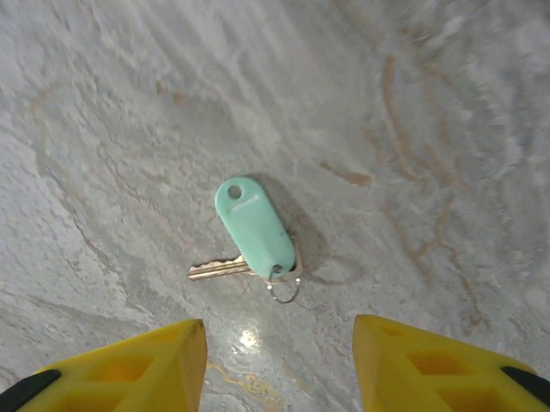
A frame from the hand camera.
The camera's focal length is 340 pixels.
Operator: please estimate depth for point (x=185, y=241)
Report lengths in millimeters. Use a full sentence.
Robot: Seen from the camera, point (x=185, y=241) lies at a depth of 152 mm.
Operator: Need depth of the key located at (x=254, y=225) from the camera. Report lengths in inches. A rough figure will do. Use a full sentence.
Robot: The camera is separated from the key located at (x=254, y=225) by 6 in.
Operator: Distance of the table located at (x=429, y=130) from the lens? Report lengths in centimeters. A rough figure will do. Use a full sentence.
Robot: The camera is separated from the table located at (x=429, y=130) by 14 cm.
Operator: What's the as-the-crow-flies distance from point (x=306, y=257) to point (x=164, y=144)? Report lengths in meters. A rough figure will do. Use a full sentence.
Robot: distance from point (x=306, y=257) to point (x=164, y=144) is roughly 0.08 m
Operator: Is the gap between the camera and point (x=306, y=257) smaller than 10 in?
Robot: Yes.
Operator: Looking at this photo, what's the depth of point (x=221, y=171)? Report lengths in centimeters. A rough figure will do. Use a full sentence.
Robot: In this image, the depth of point (x=221, y=171) is roughly 14 cm.
